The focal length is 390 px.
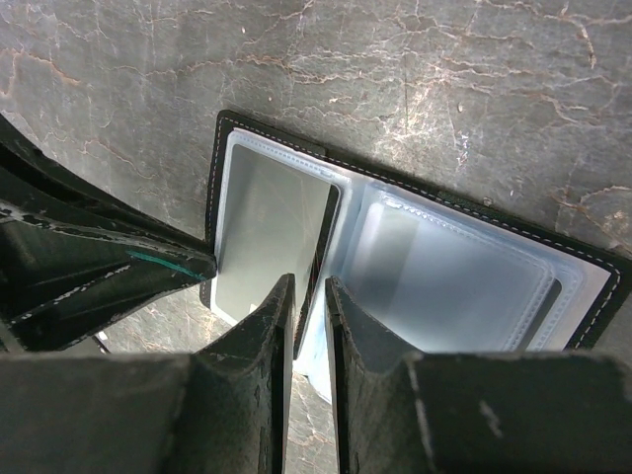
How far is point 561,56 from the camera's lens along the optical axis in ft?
0.336

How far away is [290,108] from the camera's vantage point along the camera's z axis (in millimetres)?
152

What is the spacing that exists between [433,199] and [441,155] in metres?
0.015

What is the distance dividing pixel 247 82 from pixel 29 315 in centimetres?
12.3

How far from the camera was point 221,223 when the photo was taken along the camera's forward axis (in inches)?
7.15

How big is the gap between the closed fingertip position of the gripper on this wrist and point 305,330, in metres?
0.029

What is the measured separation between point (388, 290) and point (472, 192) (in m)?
0.044

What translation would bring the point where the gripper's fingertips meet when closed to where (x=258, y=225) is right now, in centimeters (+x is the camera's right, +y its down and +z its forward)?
(-2.2, -2.3, 1.9)

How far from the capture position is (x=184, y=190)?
0.654 ft

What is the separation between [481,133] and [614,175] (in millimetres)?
36

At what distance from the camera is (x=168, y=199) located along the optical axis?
0.208m

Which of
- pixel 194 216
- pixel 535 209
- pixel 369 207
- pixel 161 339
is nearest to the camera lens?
pixel 535 209

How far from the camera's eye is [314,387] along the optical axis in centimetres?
17.8

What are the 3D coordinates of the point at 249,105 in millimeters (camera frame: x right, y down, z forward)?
(-27, -56, 163)

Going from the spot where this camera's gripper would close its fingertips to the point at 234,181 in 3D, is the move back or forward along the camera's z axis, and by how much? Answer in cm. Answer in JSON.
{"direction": "forward", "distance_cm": 2.1}

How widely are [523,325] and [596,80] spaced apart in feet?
0.231

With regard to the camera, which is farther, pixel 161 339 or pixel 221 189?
pixel 161 339

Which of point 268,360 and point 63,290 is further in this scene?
point 63,290

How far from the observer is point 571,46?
101 mm

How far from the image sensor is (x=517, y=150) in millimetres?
114

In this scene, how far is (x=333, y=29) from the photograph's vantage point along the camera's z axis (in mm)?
135

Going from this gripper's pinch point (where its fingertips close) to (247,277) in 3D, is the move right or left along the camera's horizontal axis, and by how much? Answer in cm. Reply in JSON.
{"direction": "left", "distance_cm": 2.9}

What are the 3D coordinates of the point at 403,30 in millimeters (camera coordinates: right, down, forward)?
(28, -66, 122)

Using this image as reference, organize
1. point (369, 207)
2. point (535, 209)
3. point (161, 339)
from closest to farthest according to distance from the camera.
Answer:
point (535, 209) < point (369, 207) < point (161, 339)

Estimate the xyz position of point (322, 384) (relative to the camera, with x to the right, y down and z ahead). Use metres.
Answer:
(0.004, 0.066, 0.174)

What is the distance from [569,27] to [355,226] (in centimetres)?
8.4

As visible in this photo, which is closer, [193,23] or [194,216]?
[193,23]
